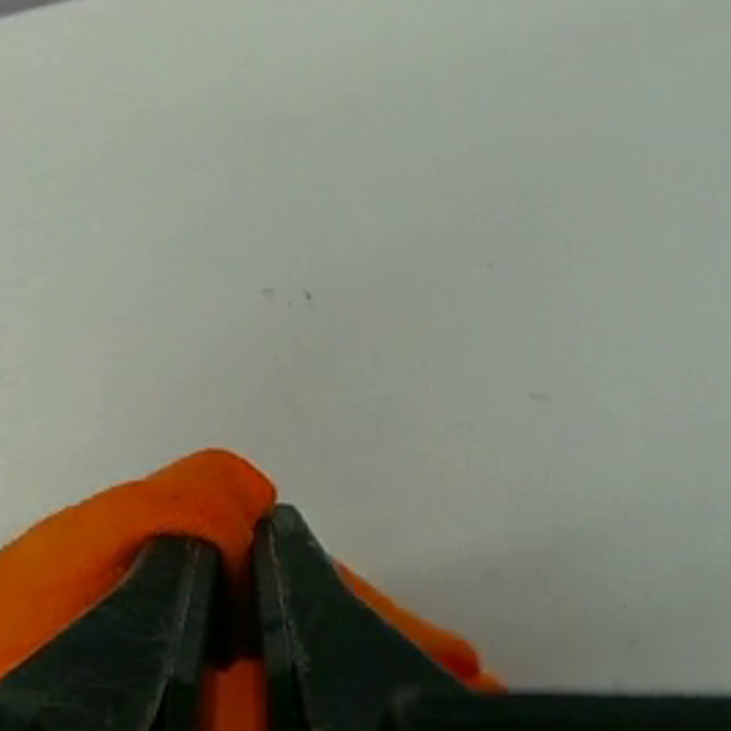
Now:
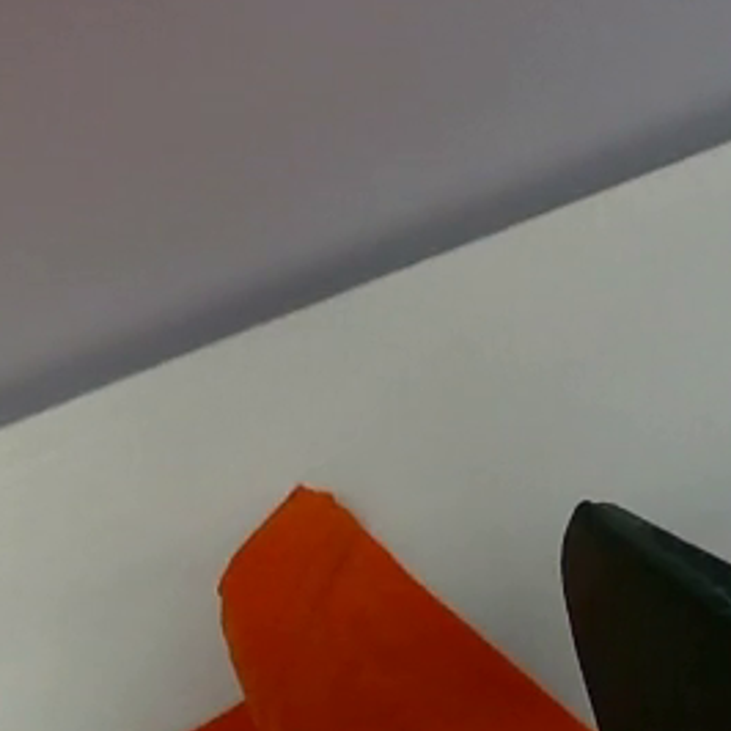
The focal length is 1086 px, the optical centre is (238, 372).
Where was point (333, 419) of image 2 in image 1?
[130, 40]
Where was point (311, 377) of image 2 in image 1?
[122, 18]
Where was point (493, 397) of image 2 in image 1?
[216, 38]
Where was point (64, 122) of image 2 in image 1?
out of view
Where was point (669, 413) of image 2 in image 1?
[306, 56]
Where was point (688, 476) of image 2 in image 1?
[307, 87]
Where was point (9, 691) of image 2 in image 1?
out of view
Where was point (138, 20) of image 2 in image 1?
out of view
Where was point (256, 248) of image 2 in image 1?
out of view
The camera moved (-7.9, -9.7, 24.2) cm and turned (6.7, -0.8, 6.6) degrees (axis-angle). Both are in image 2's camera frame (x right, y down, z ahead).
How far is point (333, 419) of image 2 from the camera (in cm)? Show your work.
Same point in image 1: (130, 40)
Lens distortion: small
Corrected for the turn = (130, 40) rotated by (-6.7, 0.8, -6.6) degrees = (119, 188)
Parallax in y = 188 − 419 = -231 px
Pixels from centre = 188 − 372 = -184 px
Depth = (focal length × move down − pixels from centre × move ahead) ÷ parallax = (1086 × (-9.7) − (-184) × 24.2) ÷ (-231) = (-10534.2 − (-4452.8)) ÷ (-231) = -6081.4 ÷ (-231) = 26.3 cm
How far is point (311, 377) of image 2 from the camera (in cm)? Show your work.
Same point in image 1: (122, 18)
Lens distortion: small
Corrected for the turn = (122, 18) rotated by (-6.7, 0.8, -6.6) degrees = (109, 168)
Parallax in y = 168 − 377 = -209 px
Pixels from centre = 168 − 372 = -204 px
Depth = (focal length × move down − pixels from centre × move ahead) ÷ parallax = (1086 × (-9.7) − (-204) × 24.2) ÷ (-209) = (-10534.2 − (-4936.8)) ÷ (-209) = -5597.4 ÷ (-209) = 26.8 cm
